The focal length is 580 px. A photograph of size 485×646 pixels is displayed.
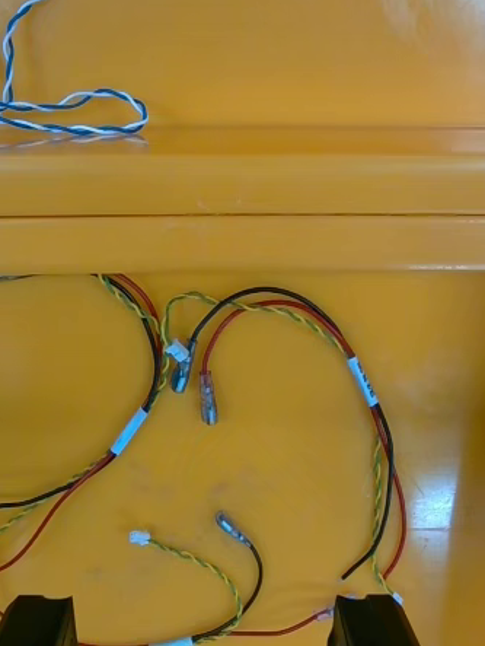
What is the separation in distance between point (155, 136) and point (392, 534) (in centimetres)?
20.2

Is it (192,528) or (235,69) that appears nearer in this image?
(235,69)

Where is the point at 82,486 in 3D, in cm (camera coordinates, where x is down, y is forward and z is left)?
(7.2, 24.7, 7.0)

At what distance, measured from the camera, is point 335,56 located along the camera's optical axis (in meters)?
0.20

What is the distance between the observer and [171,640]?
0.28 meters

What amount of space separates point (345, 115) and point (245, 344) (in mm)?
92

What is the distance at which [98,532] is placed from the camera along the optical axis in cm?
25.7

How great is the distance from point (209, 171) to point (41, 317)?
0.11 m

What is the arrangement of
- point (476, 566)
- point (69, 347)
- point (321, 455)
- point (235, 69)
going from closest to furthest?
point (235, 69) → point (69, 347) → point (321, 455) → point (476, 566)

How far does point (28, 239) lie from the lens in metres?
0.15

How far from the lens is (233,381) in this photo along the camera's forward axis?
235 millimetres

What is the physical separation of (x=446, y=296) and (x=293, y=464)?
0.309ft

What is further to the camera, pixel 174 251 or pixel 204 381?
pixel 204 381

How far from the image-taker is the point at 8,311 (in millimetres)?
218

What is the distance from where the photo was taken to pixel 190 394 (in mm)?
235

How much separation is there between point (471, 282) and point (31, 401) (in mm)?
182

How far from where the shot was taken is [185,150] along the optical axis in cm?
15.6

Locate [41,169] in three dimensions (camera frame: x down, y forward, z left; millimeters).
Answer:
(-38, 141, 50)

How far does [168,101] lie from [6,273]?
3.40 inches

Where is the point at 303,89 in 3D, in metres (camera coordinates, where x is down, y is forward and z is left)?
(-0.079, 0.198, -0.021)

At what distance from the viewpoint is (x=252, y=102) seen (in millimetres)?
198

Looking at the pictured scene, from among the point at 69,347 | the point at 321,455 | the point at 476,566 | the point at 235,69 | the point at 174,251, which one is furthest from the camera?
the point at 476,566

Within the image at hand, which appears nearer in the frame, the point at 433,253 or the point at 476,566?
the point at 433,253
